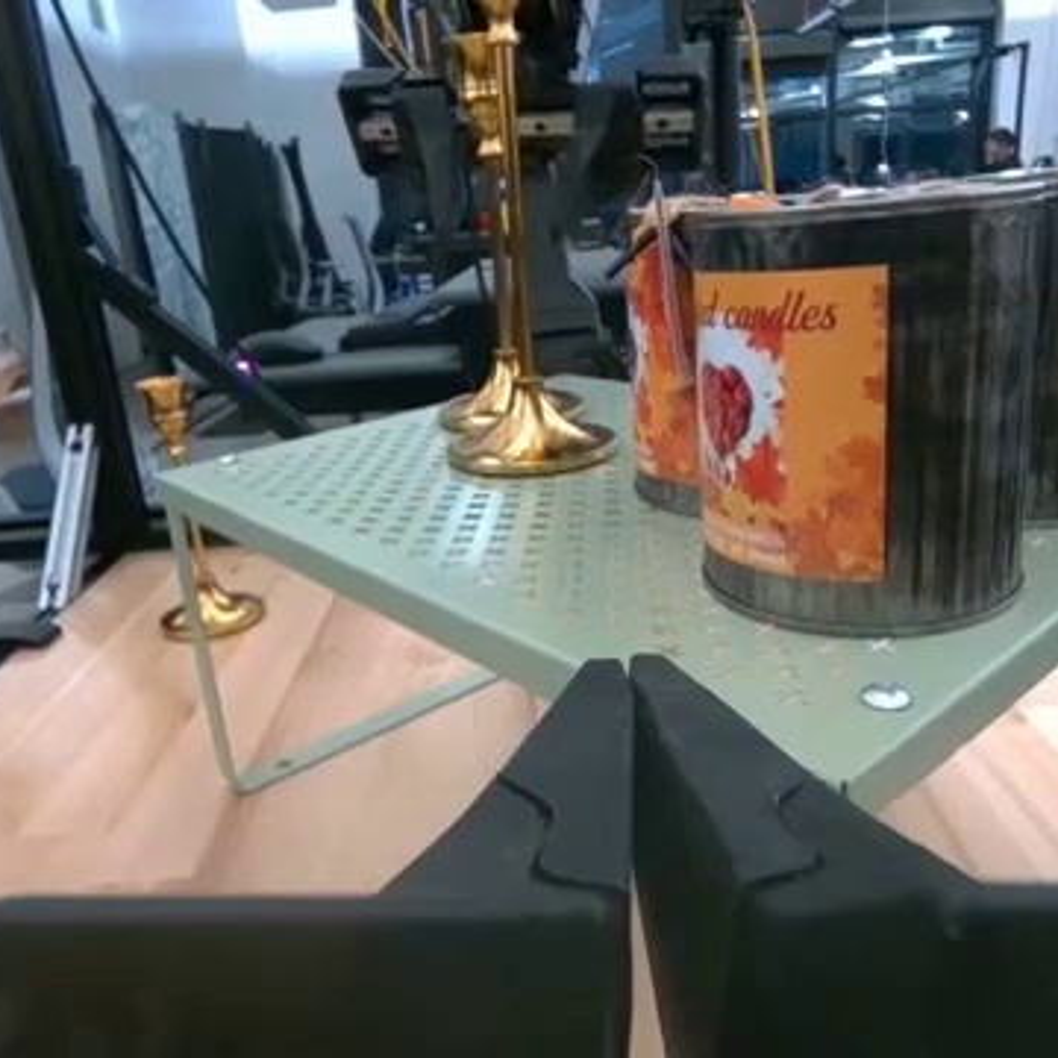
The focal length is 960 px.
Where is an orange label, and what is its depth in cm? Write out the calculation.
Position in the image: (794, 324)
Edges: (790, 271), (790, 574)
Span in the image = 574 - 271 = 303 px
Actual span ≈ 5.8 cm
Depth = focal length * actual span / span in the image = 960 * 5.8 / 303 = 18.4 cm
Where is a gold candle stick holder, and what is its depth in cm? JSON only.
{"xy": [233, 612], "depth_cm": 62.7}
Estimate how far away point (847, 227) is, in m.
0.161
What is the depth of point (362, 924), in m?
0.035
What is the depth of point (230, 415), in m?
0.811
